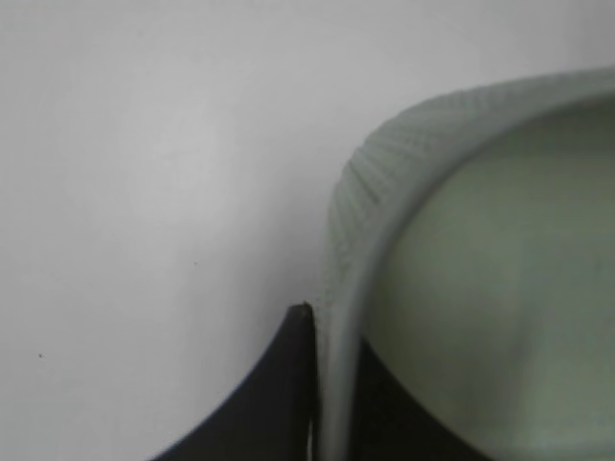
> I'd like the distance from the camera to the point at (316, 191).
approximately 29.1cm
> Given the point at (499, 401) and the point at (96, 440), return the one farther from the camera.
the point at (96, 440)
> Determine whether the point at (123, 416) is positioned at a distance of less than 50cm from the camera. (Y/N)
Y
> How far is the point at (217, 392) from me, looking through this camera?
approximately 29.6cm
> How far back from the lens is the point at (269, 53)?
approximately 27.8cm
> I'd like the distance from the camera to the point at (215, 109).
approximately 27.8cm
